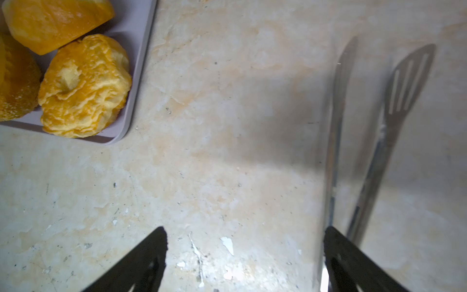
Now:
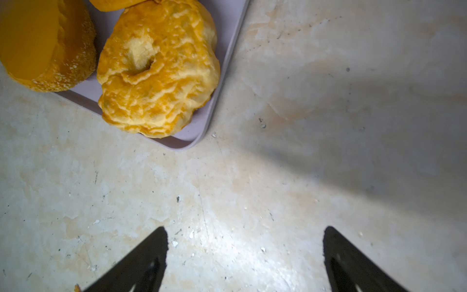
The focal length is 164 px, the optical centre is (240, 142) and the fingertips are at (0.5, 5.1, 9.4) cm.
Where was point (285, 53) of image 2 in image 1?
[177, 61]
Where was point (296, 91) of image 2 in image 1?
[187, 84]
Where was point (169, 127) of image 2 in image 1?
[95, 125]
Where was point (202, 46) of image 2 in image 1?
[111, 64]
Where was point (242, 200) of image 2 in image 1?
[161, 170]
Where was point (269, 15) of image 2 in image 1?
[165, 39]
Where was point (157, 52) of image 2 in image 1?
[80, 74]
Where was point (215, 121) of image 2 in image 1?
[136, 117]
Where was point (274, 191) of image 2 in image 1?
[181, 156]
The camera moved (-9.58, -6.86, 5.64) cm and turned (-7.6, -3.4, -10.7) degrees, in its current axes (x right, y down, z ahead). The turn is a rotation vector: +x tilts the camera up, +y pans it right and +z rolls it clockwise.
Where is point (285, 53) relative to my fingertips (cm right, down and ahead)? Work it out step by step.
In image 1: (177, 61)
Lens distortion: small
Corrected for the turn = (177, 61) rotated by (7.6, 3.4, 10.7) degrees = (202, 23)
Parallax in x = 202 − 285 = -83 px
Pixels from centre = 202 − 240 = -38 px
Depth = (focal length × move right − pixels from centre × move ahead) ÷ parallax = (164 × (-9.58) − (-38) × 5.64) ÷ (-83) = (-1571.12 − (-214.32)) ÷ (-83) = -1356.8 ÷ (-83) = 16.3 cm
Right of the camera ≈ 4.5 cm
Down from the camera ≈ -8.2 cm
Offset = (right, down, depth) − fingertips = (4.5, -8.2, 16.3) − (0.5, 5.1, 9.4) = (4.0, -13.3, 6.9) cm
Between the fingers? no
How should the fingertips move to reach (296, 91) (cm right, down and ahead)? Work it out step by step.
In image 1: (187, 84)
Lens distortion: small
Corrected for the turn = (187, 84) rotated by (7.6, 3.4, 10.7) degrees = (209, 51)
Parallax in x = 209 − 296 = -87 px
Pixels from centre = 209 − 240 = -31 px
Depth = (focal length × move right − pixels from centre × move ahead) ÷ parallax = (164 × (-9.58) − (-31) × 5.64) ÷ (-87) = (-1571.12 − (-174.84)) ÷ (-87) = -1396.28 ÷ (-87) = 16.0 cm
Right of the camera ≈ 5.4 cm
Down from the camera ≈ -4.7 cm
Offset = (right, down, depth) − fingertips = (5.4, -4.7, 16.0) − (0.5, 5.1, 9.4) = (4.9, -9.8, 6.6) cm
Between the fingers? no
